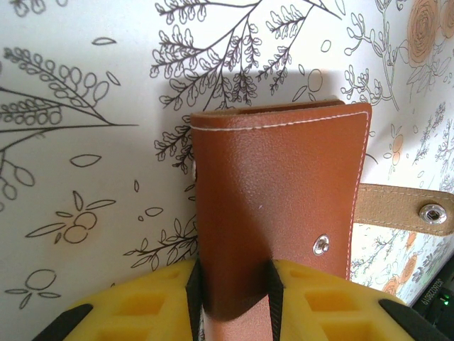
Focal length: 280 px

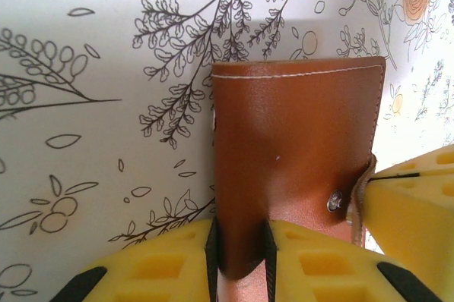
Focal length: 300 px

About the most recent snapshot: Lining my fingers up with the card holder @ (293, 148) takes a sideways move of 0.015 metres right.
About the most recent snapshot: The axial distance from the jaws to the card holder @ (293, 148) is 0.007 metres.
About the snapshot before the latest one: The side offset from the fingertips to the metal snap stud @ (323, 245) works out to 0.035 metres right.
